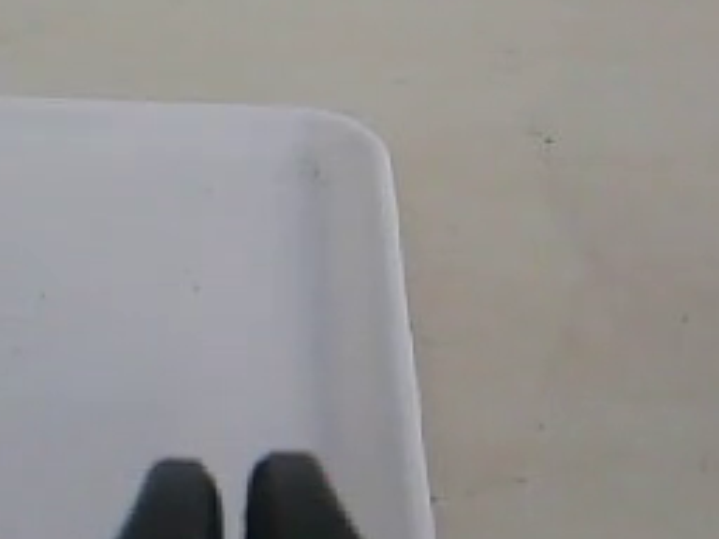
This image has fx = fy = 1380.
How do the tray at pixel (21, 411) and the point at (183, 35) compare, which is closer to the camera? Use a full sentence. In the depth comparison of the tray at pixel (21, 411) and the point at (183, 35), the closer one is the tray at pixel (21, 411).
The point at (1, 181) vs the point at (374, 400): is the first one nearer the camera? Nope
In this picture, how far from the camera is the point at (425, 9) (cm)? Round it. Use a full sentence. The depth of the point at (425, 9) is 57 centimetres.
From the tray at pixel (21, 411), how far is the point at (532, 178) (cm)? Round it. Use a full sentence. Measured in 3D, the distance from the tray at pixel (21, 411) to the point at (532, 178) is 20 centimetres.
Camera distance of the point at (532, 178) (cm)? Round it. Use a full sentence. Along the camera's viewing axis, the point at (532, 178) is 47 centimetres out.
